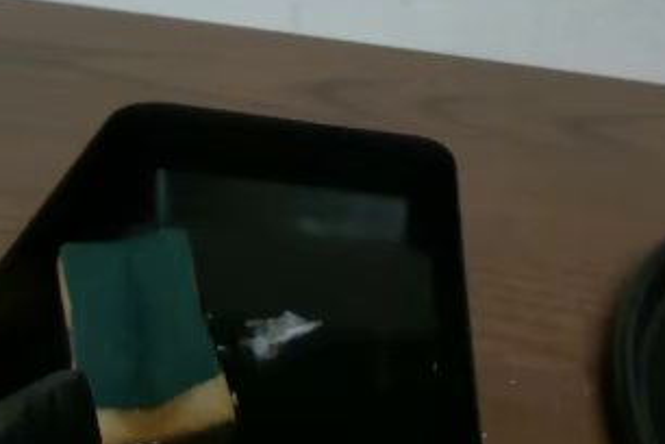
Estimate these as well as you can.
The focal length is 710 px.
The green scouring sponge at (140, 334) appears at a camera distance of 27.1 centimeters.
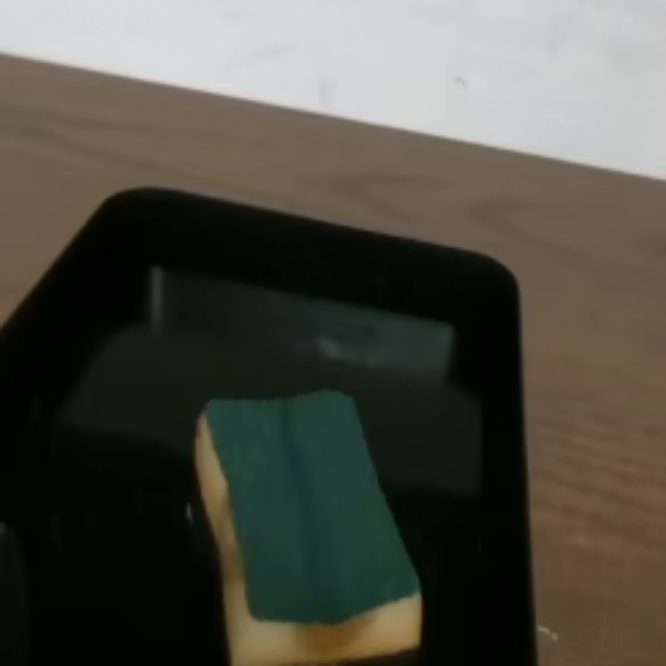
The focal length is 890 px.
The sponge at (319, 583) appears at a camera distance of 25.7 centimeters.
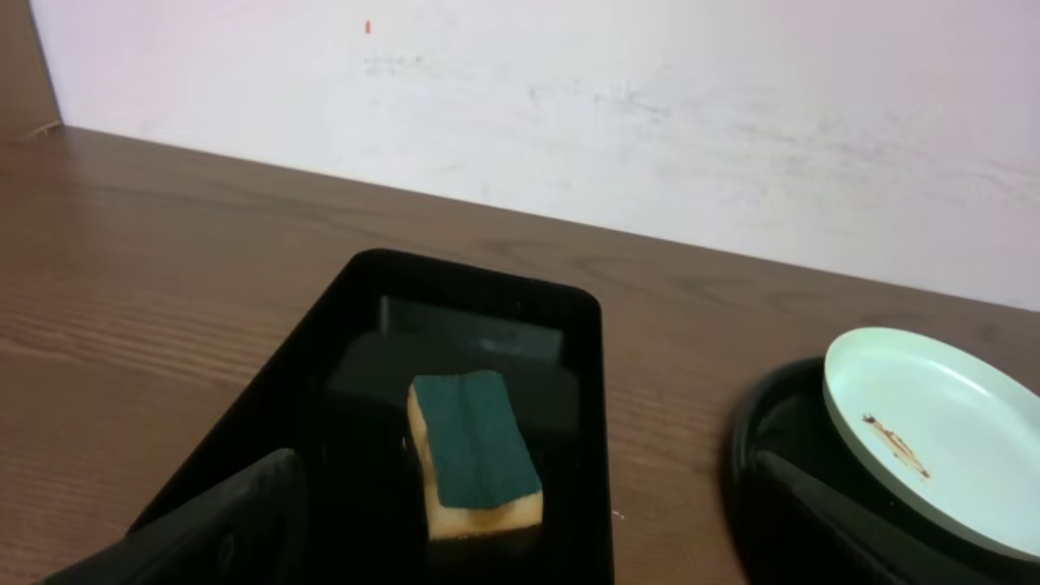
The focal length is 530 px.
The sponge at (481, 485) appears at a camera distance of 25.7 centimeters.
